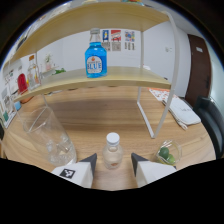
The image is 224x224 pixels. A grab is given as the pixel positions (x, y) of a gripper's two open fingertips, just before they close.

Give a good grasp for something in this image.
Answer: [[95, 147], [128, 150]]

